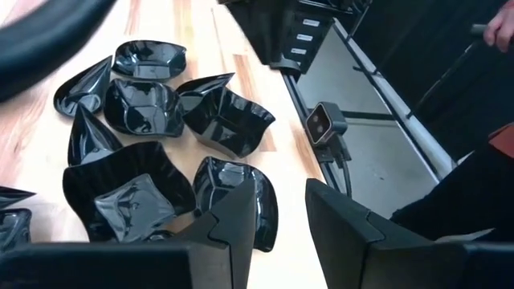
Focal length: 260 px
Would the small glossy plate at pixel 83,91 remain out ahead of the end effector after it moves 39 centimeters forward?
No.

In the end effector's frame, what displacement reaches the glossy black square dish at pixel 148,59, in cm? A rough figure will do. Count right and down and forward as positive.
(-16, -5, +27)

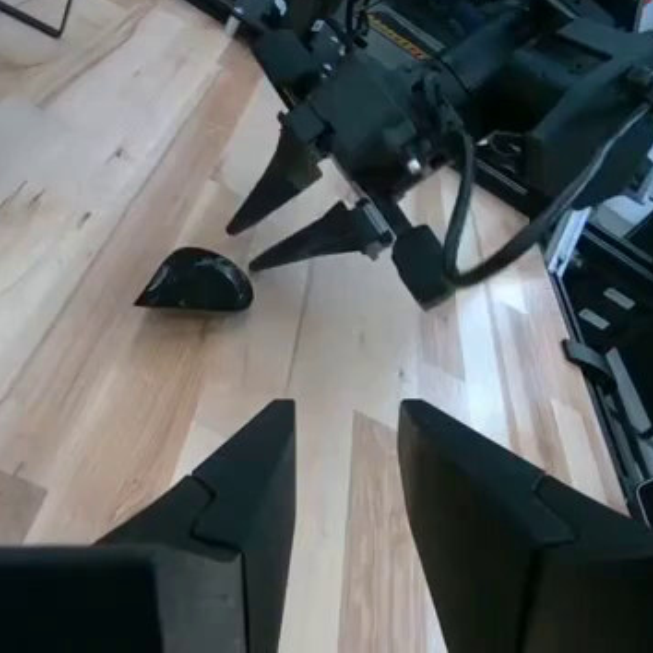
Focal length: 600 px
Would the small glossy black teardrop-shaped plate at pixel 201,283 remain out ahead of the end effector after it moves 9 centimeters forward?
Yes.

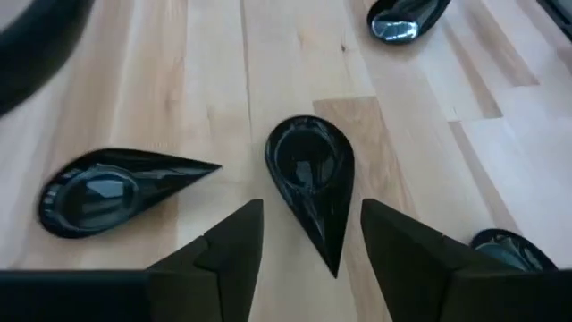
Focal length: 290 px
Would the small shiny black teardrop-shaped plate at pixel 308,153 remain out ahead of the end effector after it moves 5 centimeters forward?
Yes.

